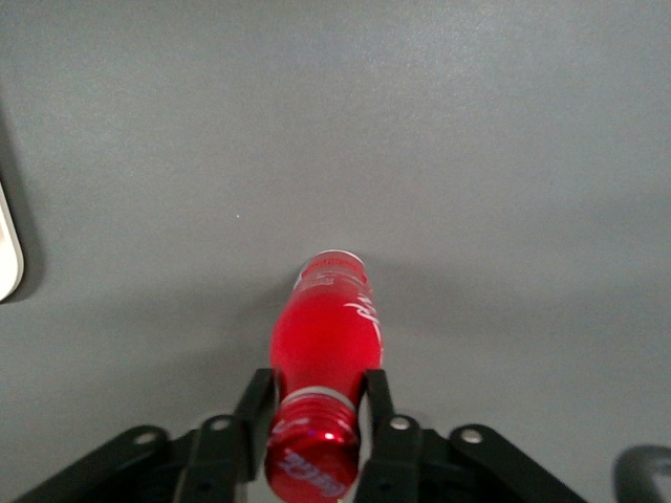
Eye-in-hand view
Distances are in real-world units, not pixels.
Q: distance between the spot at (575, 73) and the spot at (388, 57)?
about 11.9 cm
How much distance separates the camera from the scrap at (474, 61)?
I'd need a view that shows the scrap, and this one doesn't.
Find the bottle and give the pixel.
(325, 324)
